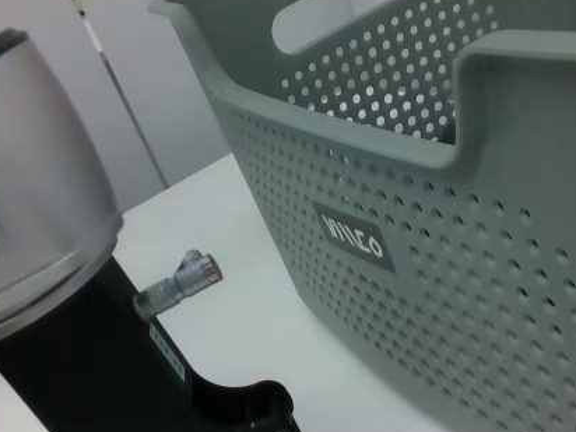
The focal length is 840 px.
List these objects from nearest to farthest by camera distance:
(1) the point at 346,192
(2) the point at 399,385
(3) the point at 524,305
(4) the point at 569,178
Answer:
(4) the point at 569,178
(3) the point at 524,305
(1) the point at 346,192
(2) the point at 399,385

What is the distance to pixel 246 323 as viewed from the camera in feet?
1.657

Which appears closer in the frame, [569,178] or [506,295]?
[569,178]

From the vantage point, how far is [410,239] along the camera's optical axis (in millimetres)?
292

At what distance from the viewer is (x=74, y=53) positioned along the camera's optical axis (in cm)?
77.9

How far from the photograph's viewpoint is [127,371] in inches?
9.44

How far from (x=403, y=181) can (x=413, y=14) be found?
0.861 ft

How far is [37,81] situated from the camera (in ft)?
0.656

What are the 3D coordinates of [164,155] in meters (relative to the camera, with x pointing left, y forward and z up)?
(0.122, 0.840, 0.059)

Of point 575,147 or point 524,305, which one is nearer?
point 575,147

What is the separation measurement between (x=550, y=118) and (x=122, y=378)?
5.30 inches

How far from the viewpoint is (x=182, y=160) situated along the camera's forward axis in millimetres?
848

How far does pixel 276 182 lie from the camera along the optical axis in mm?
390

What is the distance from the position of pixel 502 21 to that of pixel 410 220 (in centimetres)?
28.7

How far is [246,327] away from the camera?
502 millimetres

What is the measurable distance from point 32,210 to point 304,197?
0.178 metres

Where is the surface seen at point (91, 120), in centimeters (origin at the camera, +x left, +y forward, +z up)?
(18.6, 80.7, 9.0)

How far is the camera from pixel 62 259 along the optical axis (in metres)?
0.207

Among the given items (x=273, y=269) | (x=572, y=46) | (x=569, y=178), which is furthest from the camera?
(x=273, y=269)

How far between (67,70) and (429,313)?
562mm

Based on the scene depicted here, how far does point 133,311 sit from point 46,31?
0.586m

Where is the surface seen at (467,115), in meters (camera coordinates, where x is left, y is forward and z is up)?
(-0.046, 0.218, 0.026)

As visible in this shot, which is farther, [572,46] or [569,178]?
[569,178]
